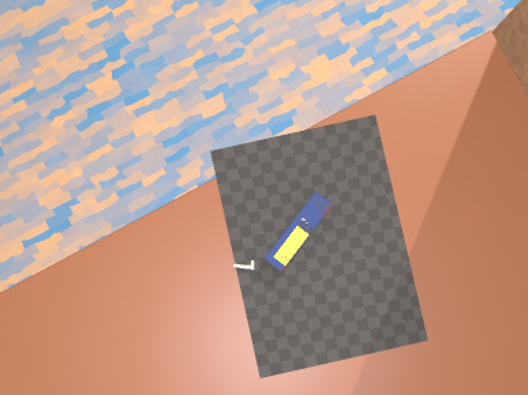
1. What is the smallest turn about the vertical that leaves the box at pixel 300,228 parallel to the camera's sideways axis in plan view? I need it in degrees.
52
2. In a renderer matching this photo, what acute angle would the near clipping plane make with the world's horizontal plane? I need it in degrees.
7
